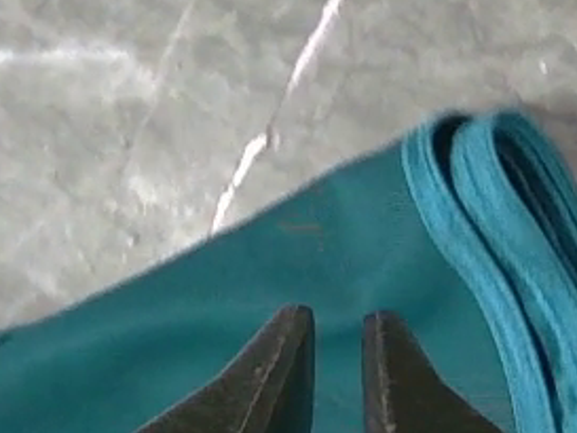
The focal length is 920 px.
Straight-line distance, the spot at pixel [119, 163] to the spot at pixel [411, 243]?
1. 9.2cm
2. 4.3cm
1.

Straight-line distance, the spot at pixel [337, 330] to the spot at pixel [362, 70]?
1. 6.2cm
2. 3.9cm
1.

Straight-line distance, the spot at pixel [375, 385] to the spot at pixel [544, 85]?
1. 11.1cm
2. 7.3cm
1.

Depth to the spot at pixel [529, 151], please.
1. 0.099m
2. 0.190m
2.

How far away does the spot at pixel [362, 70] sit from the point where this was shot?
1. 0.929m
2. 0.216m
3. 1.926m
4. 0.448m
2.

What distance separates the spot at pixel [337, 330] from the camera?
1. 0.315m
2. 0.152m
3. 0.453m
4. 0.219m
4.

